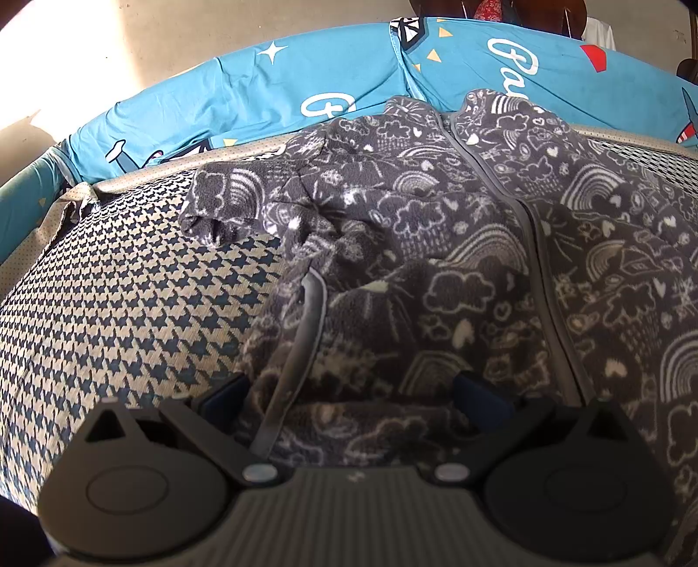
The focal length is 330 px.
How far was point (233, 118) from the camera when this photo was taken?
0.411 metres

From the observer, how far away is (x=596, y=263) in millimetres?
161

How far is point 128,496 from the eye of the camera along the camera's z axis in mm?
43

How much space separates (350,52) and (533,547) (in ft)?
1.678

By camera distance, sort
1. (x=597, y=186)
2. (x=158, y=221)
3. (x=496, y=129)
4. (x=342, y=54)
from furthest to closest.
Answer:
(x=342, y=54) > (x=158, y=221) > (x=496, y=129) > (x=597, y=186)

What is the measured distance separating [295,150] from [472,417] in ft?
0.942

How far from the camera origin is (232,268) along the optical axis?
9.56 inches

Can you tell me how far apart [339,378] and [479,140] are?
0.298 metres

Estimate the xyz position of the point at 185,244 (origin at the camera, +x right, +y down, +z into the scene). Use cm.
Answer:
(-16.5, -5.3, 28.2)

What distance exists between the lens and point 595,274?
15.6cm

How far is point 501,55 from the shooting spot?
13.30 inches

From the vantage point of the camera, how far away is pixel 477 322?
0.147 metres

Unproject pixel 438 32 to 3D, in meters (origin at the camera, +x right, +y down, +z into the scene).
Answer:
(0.119, -0.385, 0.337)

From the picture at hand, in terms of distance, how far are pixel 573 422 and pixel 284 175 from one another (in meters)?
0.246

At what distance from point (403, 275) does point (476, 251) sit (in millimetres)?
52

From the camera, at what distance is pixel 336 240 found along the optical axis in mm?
200

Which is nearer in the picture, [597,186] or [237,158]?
[597,186]

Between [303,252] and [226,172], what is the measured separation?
11.3cm

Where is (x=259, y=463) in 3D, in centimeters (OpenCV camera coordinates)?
(-2.1, 3.6, 6.2)

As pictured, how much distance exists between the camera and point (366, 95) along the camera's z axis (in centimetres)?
39.2

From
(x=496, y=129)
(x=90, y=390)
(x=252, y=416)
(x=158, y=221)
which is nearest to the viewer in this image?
(x=252, y=416)

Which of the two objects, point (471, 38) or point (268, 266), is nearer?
point (268, 266)

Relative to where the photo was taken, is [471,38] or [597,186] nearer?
[597,186]
